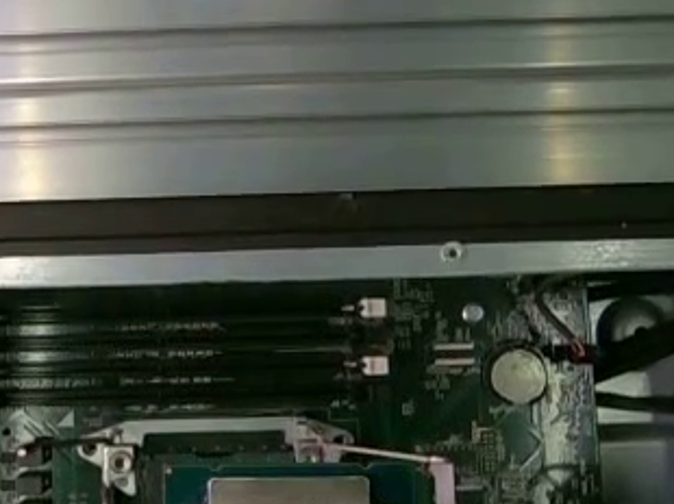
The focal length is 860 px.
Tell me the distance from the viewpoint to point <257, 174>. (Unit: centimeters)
about 35.6 centimeters
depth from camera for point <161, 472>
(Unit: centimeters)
about 31.8 centimeters
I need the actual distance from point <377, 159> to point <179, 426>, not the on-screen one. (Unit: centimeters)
about 13.5 centimeters
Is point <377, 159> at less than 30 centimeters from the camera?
no
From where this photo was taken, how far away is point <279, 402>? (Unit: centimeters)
about 32.5 centimeters
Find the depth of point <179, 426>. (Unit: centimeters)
about 32.1 centimeters
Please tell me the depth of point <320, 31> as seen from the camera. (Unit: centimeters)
about 36.4 centimeters
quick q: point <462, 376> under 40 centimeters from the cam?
yes
